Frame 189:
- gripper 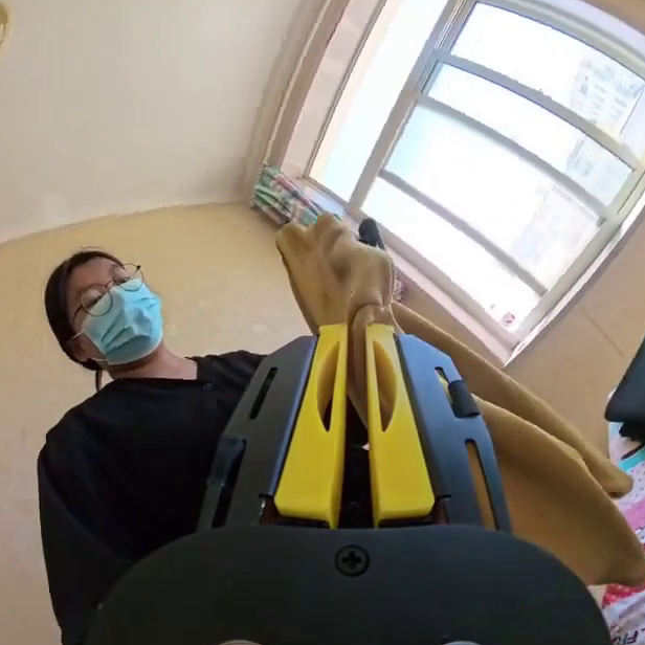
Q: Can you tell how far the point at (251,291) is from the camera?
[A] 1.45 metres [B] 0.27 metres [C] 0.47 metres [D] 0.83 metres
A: A
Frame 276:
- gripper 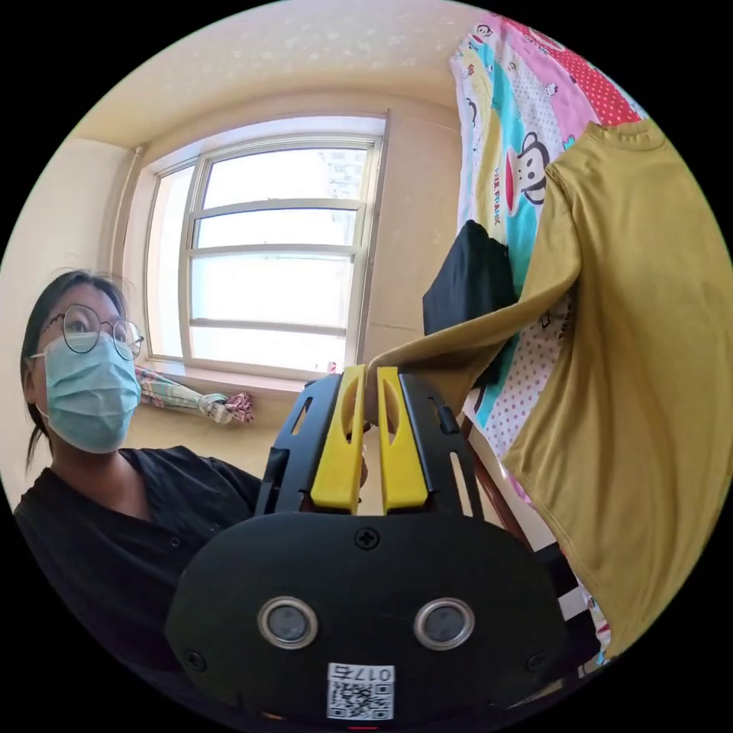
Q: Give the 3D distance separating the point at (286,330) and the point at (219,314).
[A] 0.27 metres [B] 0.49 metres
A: B
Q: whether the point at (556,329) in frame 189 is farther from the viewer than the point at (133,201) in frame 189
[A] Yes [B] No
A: B
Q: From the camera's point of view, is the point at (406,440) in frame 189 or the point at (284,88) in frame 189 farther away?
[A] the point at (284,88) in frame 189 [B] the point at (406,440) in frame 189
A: A
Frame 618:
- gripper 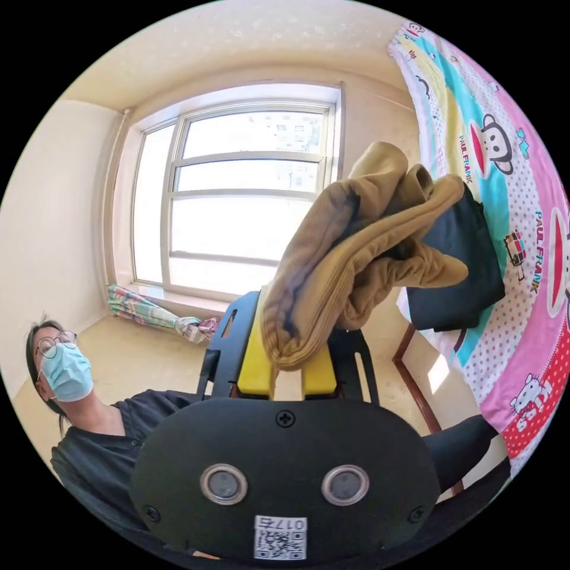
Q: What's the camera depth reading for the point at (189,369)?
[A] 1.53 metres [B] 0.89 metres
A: B
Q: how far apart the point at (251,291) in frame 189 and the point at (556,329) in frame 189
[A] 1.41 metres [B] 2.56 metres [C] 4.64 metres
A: A
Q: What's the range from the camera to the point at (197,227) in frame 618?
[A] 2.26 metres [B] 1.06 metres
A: B
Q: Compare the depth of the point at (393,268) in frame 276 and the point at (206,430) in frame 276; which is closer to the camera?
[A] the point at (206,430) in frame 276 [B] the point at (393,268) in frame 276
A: B
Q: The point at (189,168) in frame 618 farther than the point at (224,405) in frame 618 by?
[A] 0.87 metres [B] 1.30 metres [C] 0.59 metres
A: A
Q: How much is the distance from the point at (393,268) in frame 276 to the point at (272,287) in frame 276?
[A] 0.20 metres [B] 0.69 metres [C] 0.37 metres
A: B
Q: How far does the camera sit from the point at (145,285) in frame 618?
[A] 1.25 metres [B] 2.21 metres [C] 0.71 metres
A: A
